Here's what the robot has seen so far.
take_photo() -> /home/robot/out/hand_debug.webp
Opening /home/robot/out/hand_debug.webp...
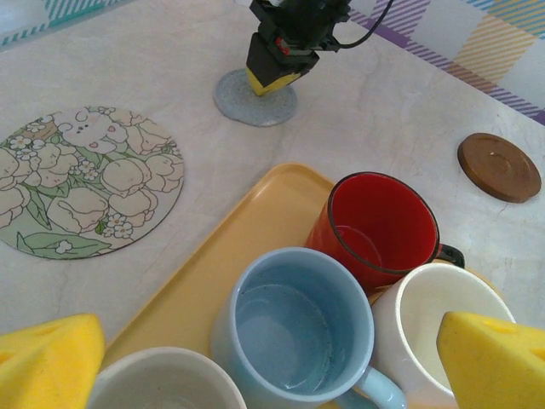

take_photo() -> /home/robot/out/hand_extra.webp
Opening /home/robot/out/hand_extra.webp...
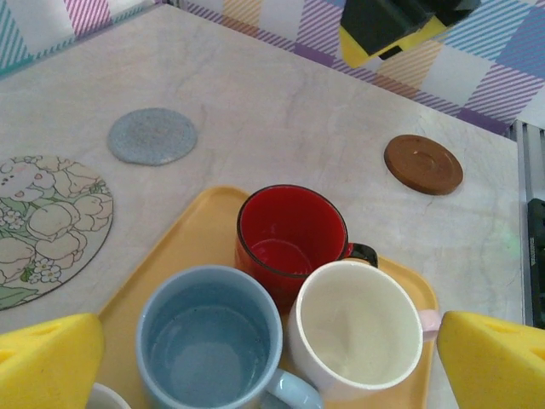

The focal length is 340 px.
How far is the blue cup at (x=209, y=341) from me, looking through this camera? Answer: Around 27.6 centimetres
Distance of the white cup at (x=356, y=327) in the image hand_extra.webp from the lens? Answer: Around 27.1 centimetres
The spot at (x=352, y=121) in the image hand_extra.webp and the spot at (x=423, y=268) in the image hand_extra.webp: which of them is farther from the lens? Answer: The spot at (x=352, y=121) in the image hand_extra.webp
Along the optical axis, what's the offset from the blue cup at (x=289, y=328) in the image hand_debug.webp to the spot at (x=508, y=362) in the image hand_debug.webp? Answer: Around -20.5 centimetres
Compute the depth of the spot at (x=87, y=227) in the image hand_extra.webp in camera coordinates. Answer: Around 33.2 centimetres
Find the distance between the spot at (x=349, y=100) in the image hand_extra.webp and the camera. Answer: Around 55.3 centimetres
